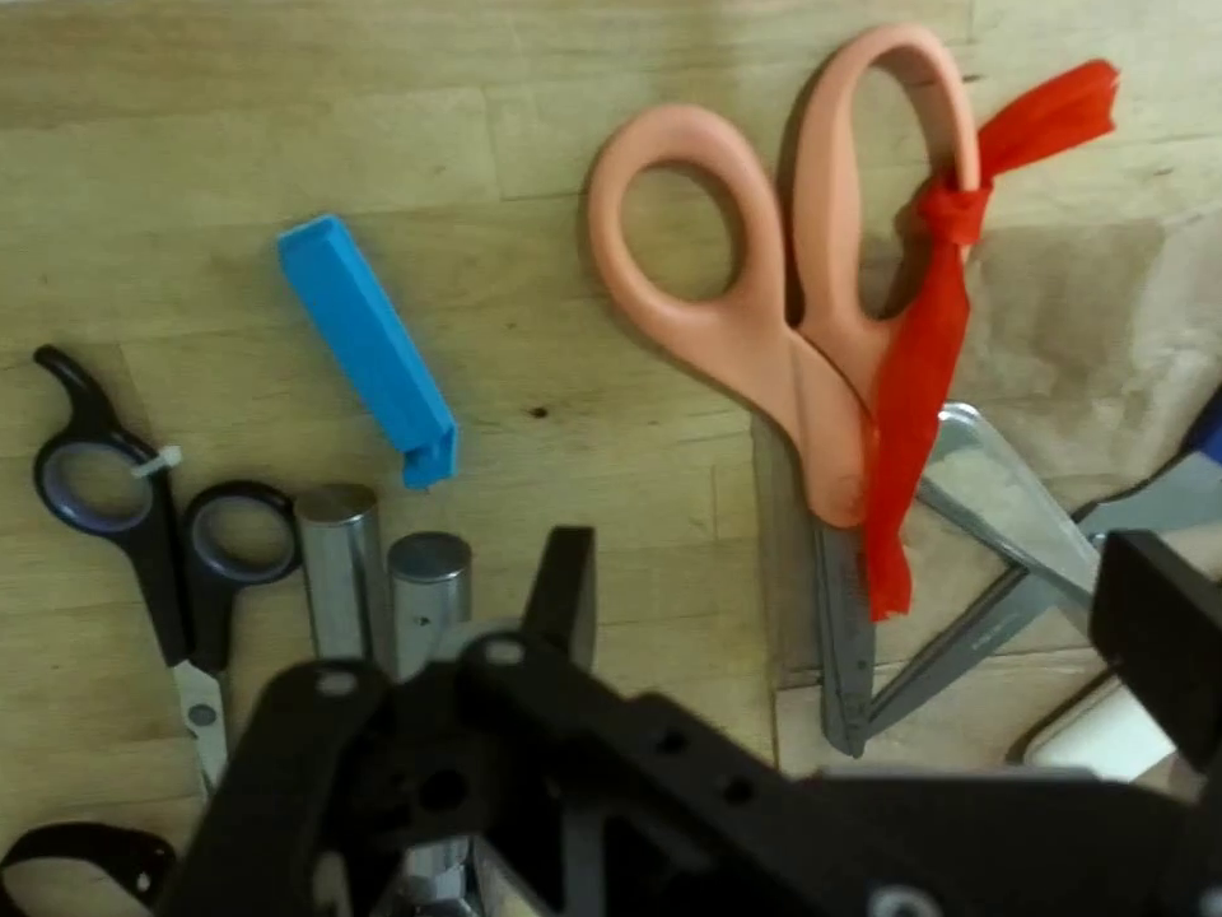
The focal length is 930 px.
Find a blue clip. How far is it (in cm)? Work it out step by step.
Location: (367, 343)
Edge pixels: (300, 224), (448, 478)
Apparent span = √((448 − 300)² + (478 − 224)²) = 294 px
Actual span ≈ 6.3 cm
Depth = focal length × actual span ÷ apparent span = 930 × 6.3 ÷ 294 = 19.9 cm
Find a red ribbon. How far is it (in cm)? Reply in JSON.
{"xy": [920, 371], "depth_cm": 21.0}
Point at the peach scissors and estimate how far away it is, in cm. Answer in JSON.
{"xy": [821, 422], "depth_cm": 22.3}
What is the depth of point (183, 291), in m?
0.21
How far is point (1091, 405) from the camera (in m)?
0.23
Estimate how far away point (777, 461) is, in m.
0.24
